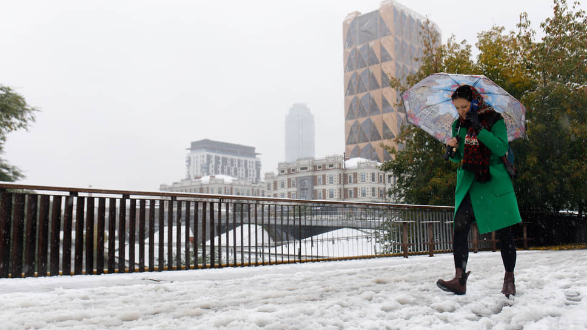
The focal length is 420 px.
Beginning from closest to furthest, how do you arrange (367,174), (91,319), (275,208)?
1. (91,319)
2. (275,208)
3. (367,174)

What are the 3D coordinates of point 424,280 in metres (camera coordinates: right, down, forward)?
(1.39, 1.23, 4.52)

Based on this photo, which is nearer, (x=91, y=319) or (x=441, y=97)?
(x=91, y=319)

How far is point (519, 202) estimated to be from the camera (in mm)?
17766

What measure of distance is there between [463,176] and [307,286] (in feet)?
5.95

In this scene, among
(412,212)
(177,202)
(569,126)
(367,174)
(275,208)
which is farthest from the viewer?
(367,174)

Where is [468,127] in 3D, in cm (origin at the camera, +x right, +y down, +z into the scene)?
(151, -32, 368)

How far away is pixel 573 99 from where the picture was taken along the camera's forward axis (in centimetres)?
1470

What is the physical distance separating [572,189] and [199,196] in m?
14.7

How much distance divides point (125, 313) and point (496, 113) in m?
3.31

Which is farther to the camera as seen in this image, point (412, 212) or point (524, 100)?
point (524, 100)

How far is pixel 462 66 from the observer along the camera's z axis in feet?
59.2

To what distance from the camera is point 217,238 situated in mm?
6359

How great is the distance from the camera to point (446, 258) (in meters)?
8.24

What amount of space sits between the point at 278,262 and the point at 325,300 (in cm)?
356

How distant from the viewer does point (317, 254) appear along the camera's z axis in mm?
7805

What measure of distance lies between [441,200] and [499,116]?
15281mm

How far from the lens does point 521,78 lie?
634 inches

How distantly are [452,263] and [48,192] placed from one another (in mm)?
5782

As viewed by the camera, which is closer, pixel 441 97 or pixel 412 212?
pixel 441 97

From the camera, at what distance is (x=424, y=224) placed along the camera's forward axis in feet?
32.3

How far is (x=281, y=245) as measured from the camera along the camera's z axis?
7.17 meters

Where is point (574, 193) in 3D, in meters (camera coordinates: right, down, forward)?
(10.40, 1.04, 15.73)
